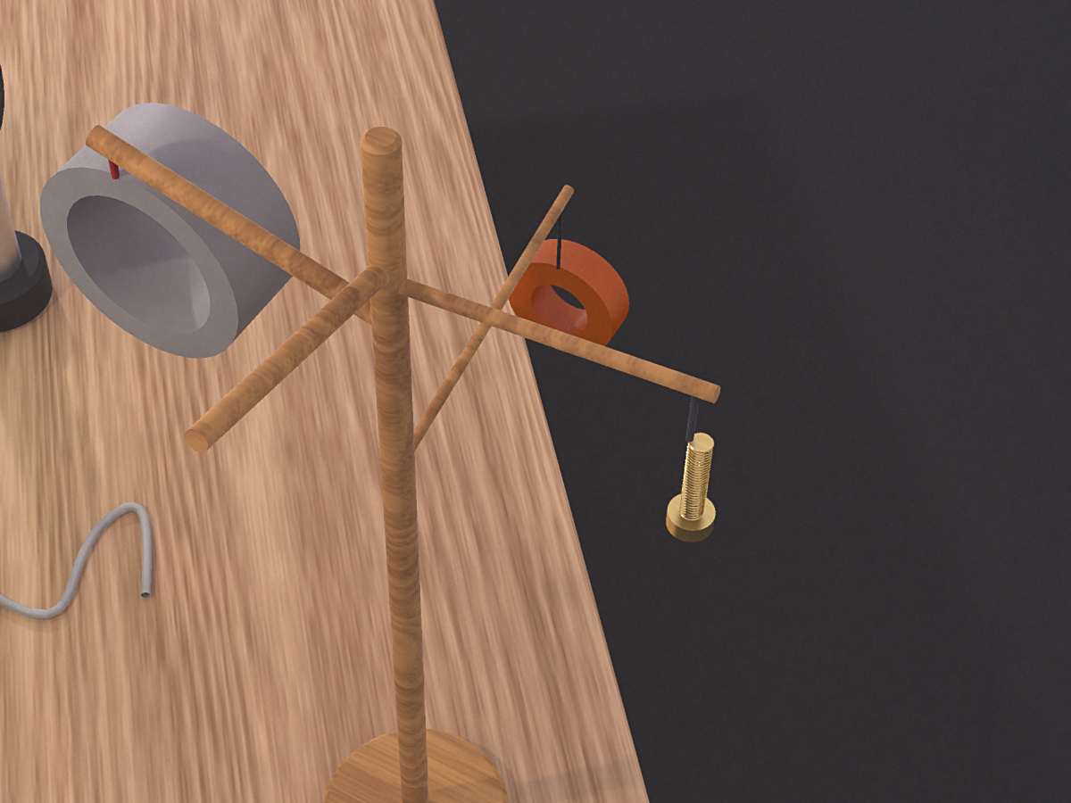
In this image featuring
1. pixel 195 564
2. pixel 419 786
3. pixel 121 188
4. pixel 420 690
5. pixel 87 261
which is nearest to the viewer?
pixel 121 188

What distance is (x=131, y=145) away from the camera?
0.76 meters

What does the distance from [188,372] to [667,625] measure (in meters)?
0.92

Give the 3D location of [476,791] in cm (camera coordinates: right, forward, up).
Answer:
(-3.4, 106.4, -22.2)

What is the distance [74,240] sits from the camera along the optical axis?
0.83m

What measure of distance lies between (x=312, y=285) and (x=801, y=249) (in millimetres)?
1770

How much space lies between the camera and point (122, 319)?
2.804 feet

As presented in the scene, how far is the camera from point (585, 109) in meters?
2.63

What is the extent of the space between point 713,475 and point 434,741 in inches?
45.84

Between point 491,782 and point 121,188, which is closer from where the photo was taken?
point 121,188

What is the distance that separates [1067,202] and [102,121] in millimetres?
1512

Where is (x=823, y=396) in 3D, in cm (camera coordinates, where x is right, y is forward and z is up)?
(35.2, 229.6, 0.6)

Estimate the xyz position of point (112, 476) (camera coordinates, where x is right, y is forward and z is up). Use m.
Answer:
(-0.276, 1.223, -0.049)

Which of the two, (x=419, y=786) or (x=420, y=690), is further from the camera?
(x=419, y=786)

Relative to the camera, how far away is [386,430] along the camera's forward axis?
2.608 ft

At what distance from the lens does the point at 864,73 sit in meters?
2.70

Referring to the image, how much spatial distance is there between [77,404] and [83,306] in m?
0.09

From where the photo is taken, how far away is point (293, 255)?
0.75 metres

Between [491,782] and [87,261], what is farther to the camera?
[491,782]

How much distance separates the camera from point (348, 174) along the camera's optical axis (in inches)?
55.79

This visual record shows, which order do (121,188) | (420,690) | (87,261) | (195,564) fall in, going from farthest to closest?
(195,564), (420,690), (87,261), (121,188)

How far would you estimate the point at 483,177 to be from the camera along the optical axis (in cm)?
253.9

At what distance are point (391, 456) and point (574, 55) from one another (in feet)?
6.49
